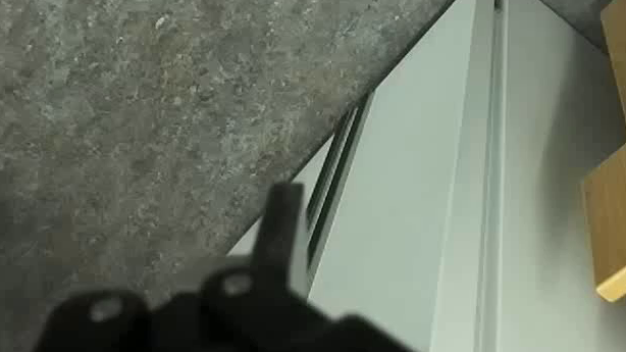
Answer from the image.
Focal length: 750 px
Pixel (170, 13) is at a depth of 151 centimeters.
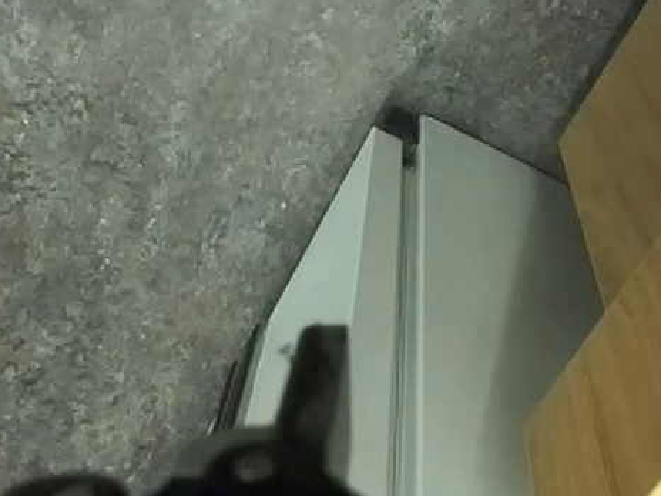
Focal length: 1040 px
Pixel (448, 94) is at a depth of 127 centimeters.
